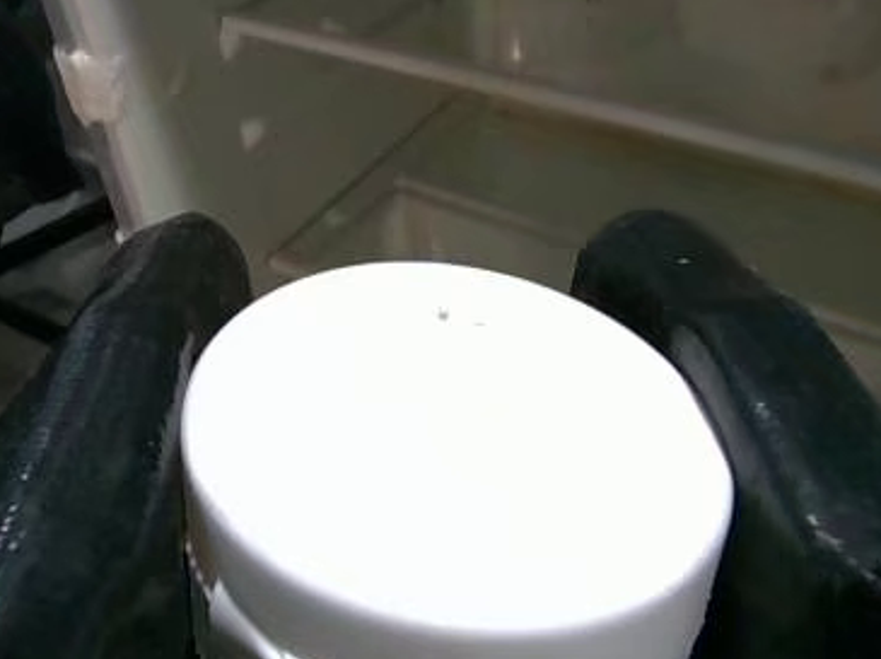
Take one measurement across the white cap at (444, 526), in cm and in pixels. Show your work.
Real size ≈ 3.4 cm
Endpoints: (189, 526), (730, 526)
Size in pixels = 730 − 189 = 541 px
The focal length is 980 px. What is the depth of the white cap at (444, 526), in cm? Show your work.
Distance = focal length × real size / size in pixels = 980 × 3.4 / 541 = 6.2 cm
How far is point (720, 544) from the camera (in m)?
0.061
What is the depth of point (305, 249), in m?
0.677
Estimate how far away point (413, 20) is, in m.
0.700
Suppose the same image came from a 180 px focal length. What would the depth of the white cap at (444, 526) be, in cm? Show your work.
Distance = focal length × real size / size in pixels = 180 × 3.4 / 541 = 1.1 cm
